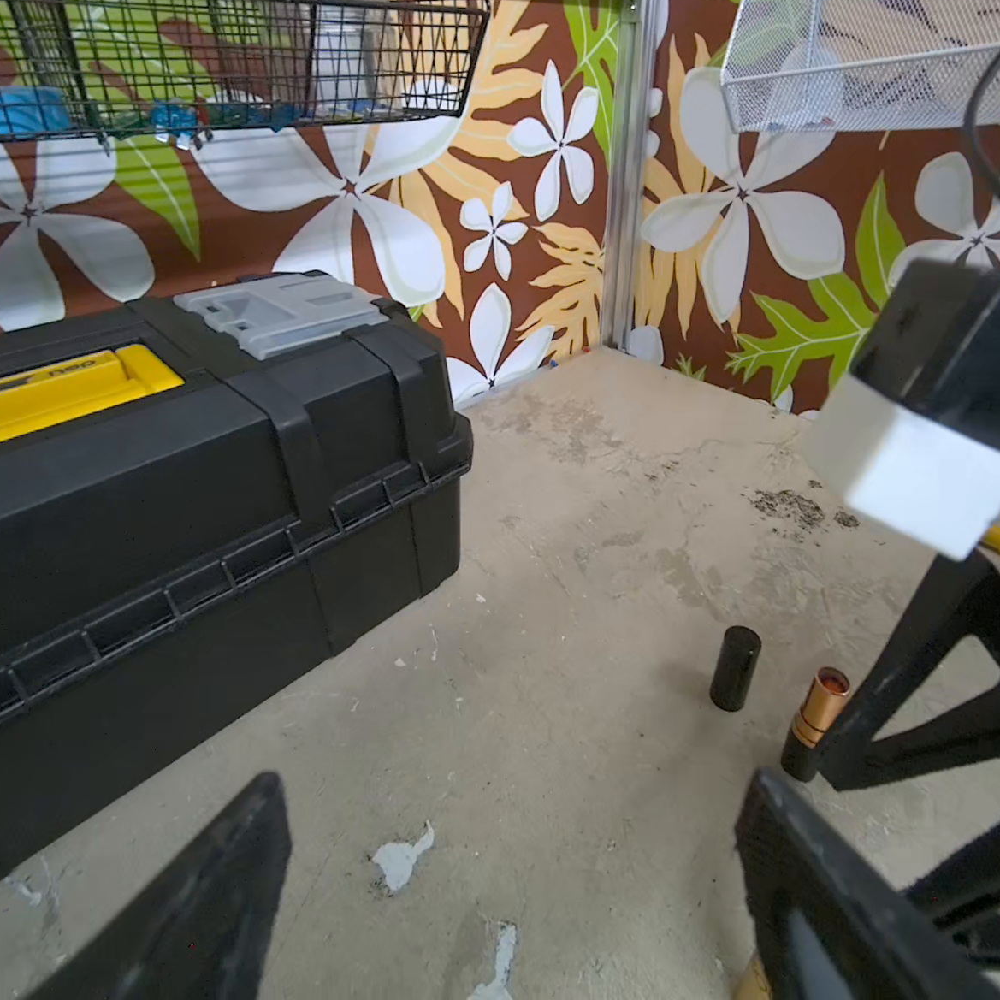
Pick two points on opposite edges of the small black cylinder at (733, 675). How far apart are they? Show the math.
Real size: about 5.1 cm
Opposite edges: (724, 709), (746, 627)
Size in the image = sqrt((746 - 724)^2 + (709 - 627)^2) = 85 px
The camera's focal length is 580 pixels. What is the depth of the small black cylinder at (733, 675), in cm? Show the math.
Distance from the camera = focal length * real size / size in the image = 580 * 5.1 / 85 = 34.8 cm
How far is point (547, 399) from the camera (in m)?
0.662
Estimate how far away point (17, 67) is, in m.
0.341
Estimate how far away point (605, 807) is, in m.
0.295
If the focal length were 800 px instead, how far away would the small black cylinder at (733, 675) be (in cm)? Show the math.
Distance from the camera = focal length * real size / size in the image = 800 * 5.1 / 85 = 48.0 cm
